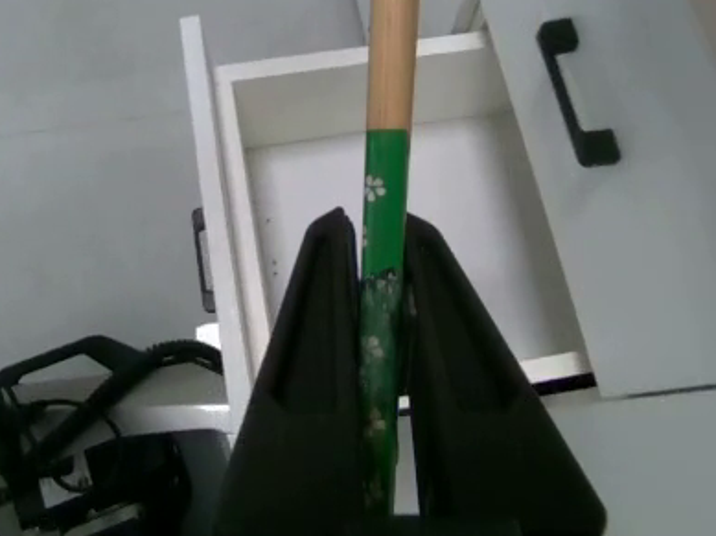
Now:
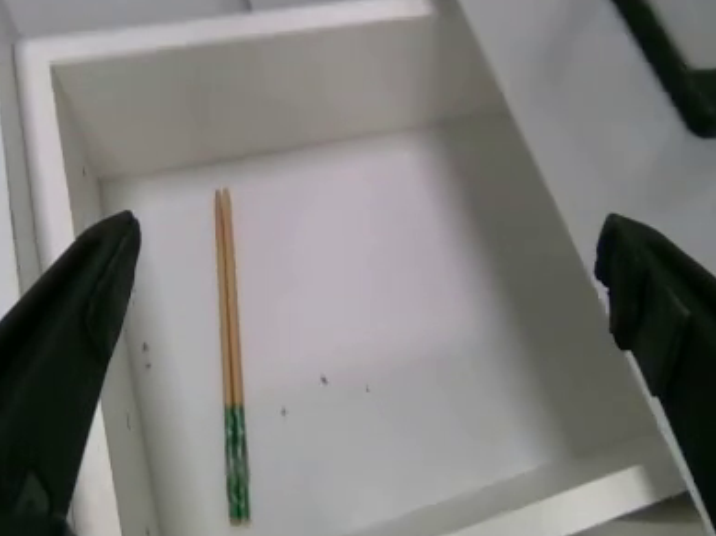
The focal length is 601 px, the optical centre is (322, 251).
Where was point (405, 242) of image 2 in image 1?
[457, 203]
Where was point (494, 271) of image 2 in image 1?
[520, 228]
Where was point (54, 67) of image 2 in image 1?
[233, 84]
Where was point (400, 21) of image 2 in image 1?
[461, 52]
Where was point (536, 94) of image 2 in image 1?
[531, 120]
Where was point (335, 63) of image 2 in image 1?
[413, 78]
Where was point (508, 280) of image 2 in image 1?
[530, 235]
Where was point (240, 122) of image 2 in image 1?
[345, 114]
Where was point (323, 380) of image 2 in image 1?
hidden
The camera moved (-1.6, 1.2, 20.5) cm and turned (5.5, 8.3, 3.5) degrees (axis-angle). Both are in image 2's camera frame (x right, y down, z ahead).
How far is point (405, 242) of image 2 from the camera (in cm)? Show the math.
In image 1: (457, 203)
Lens distortion: small
With the camera's turn undone = (457, 203) rotated by (-5.5, -8.3, -3.5) degrees = (366, 256)
Shift in x = 366 - 405 = -39 px
Pixels from centre = 366 - 322 = 44 px
Depth = (focal length * move right - pixels from centre * move ahead) / shift = (601 * (-1.6) - 44 * 20.5) / (-39) = (-961.6 - 902) / (-39) = -1863.6 / (-39) = 47.8 cm
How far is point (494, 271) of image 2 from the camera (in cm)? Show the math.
In image 1: (520, 228)
Lens distortion: small
With the camera's turn undone = (520, 228) rotated by (-5.5, -8.3, -3.5) degrees = (427, 277)
Shift in x = 427 - 494 = -67 px
Pixels from centre = 427 - 322 = 105 px
Depth = (focal length * move right - pixels from centre * move ahead) / shift = (601 * (-1.6) - 105 * 20.5) / (-67) = (-961.6 - 2152.5) / (-67) = -3114.1 / (-67) = 46.5 cm
